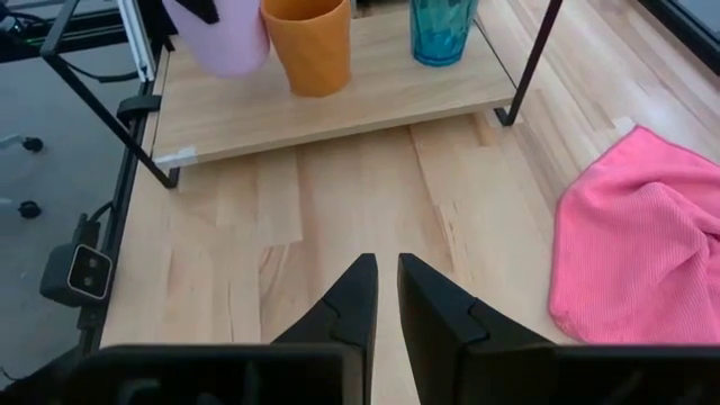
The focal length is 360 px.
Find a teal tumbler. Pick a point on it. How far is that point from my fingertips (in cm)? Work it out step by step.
Where the fingertips would meet: pixel (392, 267), depth ≈ 10.9 cm
Teal tumbler: pixel (441, 17), depth ≈ 36.2 cm
Ahead = object depth − fingertip depth = 36.2 − 10.9 = 25.3 cm
Right of the fingertips ≈ 7.4 cm
Down from the fingertips ≈ -20.7 cm
Straight-line distance = √(ahead² + right² + down²) = √(25.3² + 7.4² + (-20.7)²) = 33.5 cm
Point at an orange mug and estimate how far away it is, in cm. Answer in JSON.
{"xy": [306, 23], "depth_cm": 32.7}
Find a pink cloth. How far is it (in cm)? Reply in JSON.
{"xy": [636, 260], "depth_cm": 31.5}
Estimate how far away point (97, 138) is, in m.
1.649
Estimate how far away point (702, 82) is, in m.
0.443
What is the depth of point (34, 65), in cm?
199.4
